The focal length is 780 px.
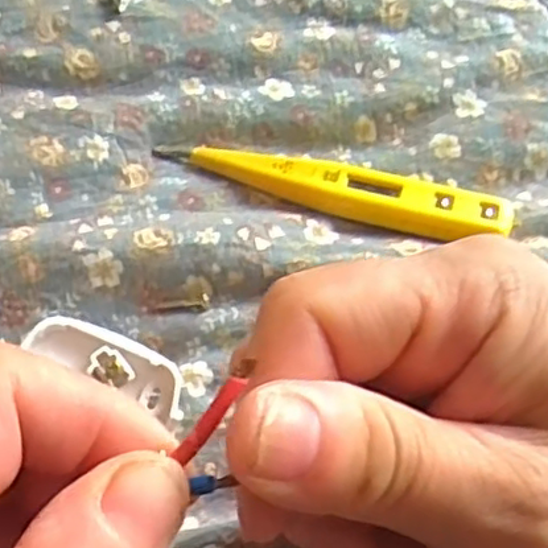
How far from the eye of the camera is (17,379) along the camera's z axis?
0.119 metres

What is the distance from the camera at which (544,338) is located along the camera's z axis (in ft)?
0.466

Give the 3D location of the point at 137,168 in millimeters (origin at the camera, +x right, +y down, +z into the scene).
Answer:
(-49, -38, 283)

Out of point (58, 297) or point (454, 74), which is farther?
point (454, 74)

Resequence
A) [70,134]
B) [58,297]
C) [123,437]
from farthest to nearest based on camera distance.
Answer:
[70,134], [58,297], [123,437]

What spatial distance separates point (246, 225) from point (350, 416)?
0.459 ft

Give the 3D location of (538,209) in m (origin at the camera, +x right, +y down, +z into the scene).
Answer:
(0.092, -0.022, 0.278)

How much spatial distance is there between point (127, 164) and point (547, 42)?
0.170 metres

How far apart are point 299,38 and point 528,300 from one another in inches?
7.65

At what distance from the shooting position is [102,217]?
266mm

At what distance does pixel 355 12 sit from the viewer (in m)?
0.317

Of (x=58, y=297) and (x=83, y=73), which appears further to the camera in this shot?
(x=83, y=73)

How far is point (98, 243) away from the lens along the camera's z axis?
256 millimetres

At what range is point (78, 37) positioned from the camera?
0.299 meters

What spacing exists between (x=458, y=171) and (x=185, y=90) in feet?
0.348

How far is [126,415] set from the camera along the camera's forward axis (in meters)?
0.129

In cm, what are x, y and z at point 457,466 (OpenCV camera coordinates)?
(3.1, 3.3, 13.2)

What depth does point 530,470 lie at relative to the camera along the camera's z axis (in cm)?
13.3

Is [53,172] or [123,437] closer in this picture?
[123,437]

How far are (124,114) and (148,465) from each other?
19.0 centimetres

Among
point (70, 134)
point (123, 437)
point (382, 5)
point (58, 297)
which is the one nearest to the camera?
point (123, 437)

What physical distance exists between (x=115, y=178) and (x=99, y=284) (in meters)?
0.045

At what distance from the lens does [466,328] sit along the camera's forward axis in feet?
0.470
